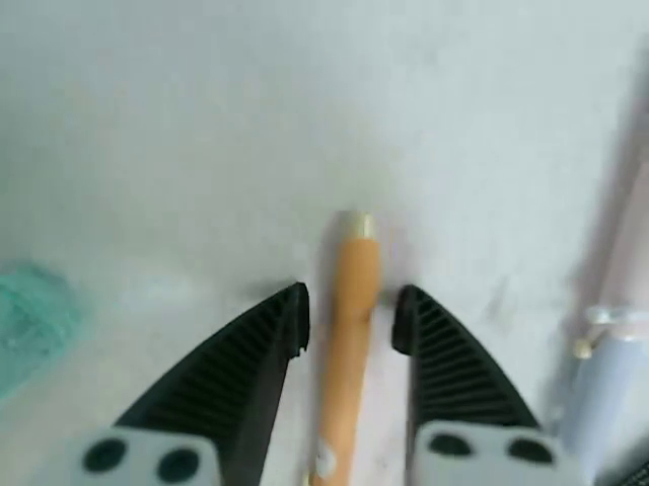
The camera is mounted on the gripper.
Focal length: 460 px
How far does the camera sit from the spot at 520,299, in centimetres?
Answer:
12.5 centimetres
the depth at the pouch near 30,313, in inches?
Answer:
4.9 inches
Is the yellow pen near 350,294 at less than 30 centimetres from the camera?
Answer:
yep
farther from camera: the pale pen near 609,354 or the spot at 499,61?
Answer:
the pale pen near 609,354
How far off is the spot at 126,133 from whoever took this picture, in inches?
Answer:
4.3 inches
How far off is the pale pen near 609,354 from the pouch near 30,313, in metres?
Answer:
0.158 metres
